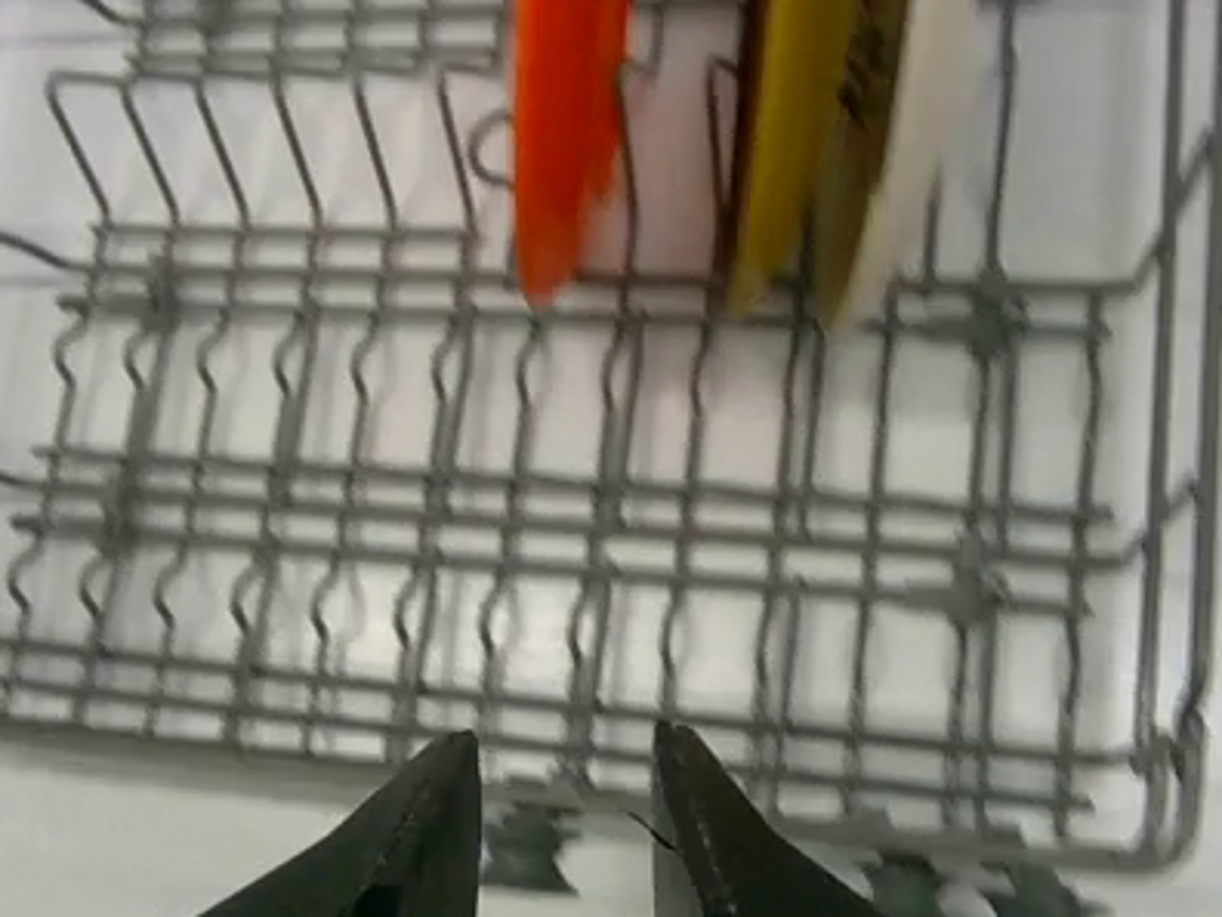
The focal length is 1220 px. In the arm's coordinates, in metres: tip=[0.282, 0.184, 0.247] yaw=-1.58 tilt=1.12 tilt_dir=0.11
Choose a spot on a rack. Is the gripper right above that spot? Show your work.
Rack: pixel (124, 359)
Where the gripper would land: (778, 831)
Gap right in the picture ≈ -0.221 m
Gap up in the picture ≈ 0.168 m
Picture right, in the arm's axes = (cos(yaw), sin(yaw)) = (cos(-1.58), sin(-1.58)) = (-0.009, -1.000)
Picture up, in the arm's axes = (-sin(yaw), cos(yaw)) = (1.000, -0.009)
Move = gap right · picture right + gap up · picture up = -0.221 · (-0.009, -1.000) + 0.168 · (1.000, -0.009) = (0.170, 0.219) m
Target = tip + move = (0.282, 0.184) + (0.170, 0.219) = (0.452, 0.403) m
Length of the move = √(0.170² + 0.219²) = 0.277 m
Lined up (within 0.02 m)? 0.277 ≥ 0.02, so no
